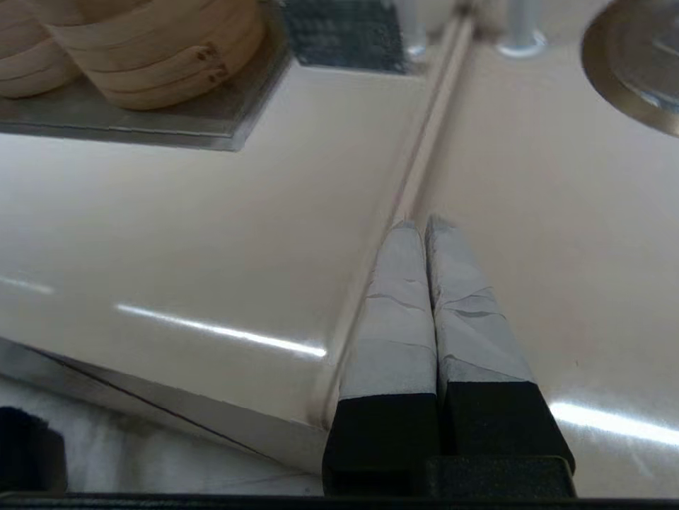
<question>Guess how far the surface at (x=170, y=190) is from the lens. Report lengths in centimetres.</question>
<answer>61.2 cm.</answer>
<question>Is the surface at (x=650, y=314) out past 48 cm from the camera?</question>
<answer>No.</answer>
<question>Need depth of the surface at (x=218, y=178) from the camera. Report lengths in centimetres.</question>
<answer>59.6 cm.</answer>
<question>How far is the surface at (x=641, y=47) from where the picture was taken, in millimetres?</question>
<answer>495 mm.</answer>
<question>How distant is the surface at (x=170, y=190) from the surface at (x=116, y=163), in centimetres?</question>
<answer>13.3 cm.</answer>
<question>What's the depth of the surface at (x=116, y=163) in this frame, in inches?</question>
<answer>27.0 in.</answer>
